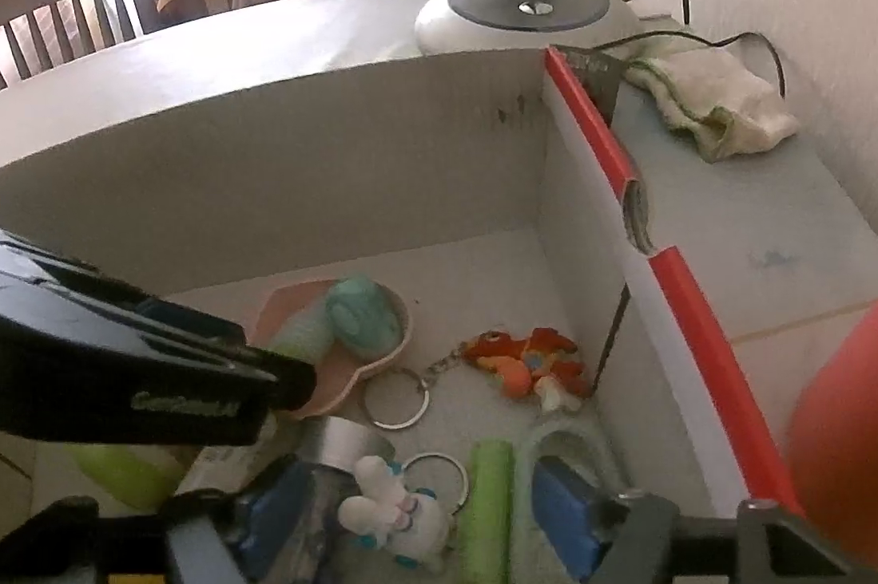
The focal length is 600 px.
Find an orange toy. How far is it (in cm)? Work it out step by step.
Pixel: (529, 366)
Opposite edges: (471, 363), (582, 363)
Apparent size = 582 - 471 = 111 px
True size ~ 4.7 cm
Distance from the camera = focal length * true size / apparent size = 600 * 4.7 / 111 = 25.4 cm
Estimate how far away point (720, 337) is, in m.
0.138
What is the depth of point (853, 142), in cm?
34.5
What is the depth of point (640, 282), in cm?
16.8
